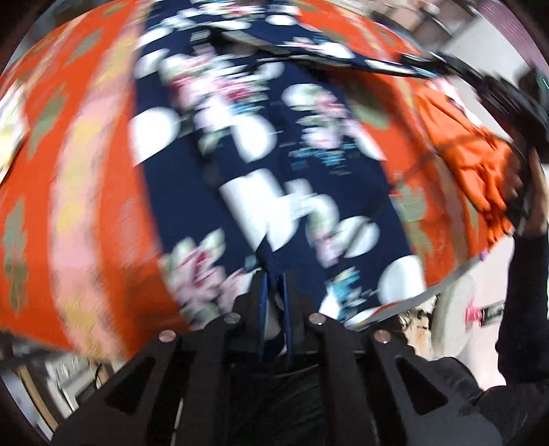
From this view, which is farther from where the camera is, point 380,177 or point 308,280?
point 380,177

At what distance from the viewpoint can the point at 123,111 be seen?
128 mm

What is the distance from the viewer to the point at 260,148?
0.142m

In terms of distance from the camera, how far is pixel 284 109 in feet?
0.514

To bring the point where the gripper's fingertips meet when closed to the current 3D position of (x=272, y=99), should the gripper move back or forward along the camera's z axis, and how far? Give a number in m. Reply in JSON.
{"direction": "forward", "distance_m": 0.026}

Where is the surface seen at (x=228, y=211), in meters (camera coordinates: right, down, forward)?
(-0.031, -0.007, 0.131)

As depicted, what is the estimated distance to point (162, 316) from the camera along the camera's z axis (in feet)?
0.366

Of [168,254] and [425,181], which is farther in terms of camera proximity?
[425,181]

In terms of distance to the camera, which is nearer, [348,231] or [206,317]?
[206,317]

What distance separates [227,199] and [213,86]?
4.10 inches

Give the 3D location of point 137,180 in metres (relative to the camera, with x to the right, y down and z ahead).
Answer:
(-0.099, -0.029, 0.123)

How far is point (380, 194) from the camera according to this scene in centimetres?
15.8

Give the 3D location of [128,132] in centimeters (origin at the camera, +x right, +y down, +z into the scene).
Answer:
(-12.1, -7.2, 12.7)

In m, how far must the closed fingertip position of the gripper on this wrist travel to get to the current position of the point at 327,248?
0.041

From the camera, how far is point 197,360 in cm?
5.1

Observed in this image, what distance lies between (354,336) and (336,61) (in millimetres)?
245

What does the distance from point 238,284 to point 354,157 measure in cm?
13.2

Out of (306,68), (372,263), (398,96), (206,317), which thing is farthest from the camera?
(398,96)

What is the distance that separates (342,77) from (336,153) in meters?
0.138

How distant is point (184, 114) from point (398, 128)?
0.242m

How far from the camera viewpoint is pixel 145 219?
0.120m

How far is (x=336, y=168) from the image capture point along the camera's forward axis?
156 mm

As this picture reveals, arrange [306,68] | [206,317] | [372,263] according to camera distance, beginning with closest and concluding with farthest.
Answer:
[206,317] → [372,263] → [306,68]

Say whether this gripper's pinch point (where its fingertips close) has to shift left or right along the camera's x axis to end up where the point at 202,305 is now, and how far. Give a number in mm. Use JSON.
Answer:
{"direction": "left", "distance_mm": 46}

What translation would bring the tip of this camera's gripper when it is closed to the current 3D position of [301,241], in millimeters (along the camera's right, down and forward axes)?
(16, -22, 6)

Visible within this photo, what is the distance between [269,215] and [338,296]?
75 mm

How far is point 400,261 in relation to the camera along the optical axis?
148 mm
